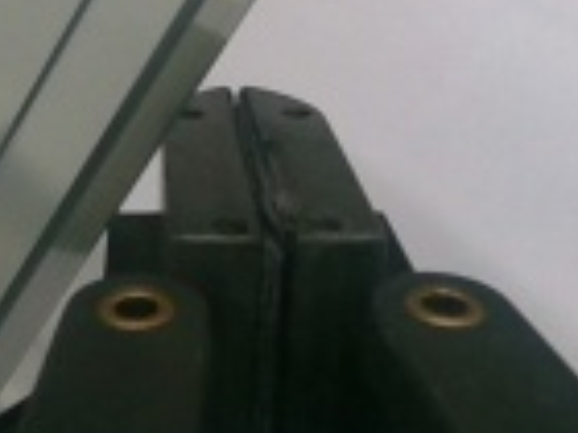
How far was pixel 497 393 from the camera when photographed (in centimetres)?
6.5

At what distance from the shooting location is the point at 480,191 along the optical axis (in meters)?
0.176

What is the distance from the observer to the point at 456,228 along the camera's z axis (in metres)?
0.173

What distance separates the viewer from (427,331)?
0.234 ft

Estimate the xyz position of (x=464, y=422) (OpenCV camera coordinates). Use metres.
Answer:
(0.011, 0.013, 0.062)

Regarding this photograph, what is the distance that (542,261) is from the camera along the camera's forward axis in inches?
6.80

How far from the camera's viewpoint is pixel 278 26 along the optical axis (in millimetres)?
183

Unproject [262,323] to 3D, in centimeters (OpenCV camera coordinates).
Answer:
(-0.3, 0.9, 8.1)

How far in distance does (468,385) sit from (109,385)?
0.081 ft

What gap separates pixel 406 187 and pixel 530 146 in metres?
0.026

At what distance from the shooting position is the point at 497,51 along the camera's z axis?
0.187 m

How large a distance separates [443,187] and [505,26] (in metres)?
0.039

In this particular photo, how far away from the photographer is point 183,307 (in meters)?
0.072

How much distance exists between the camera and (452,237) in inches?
6.77

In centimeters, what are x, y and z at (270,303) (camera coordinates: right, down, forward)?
(-0.2, 0.7, 8.1)
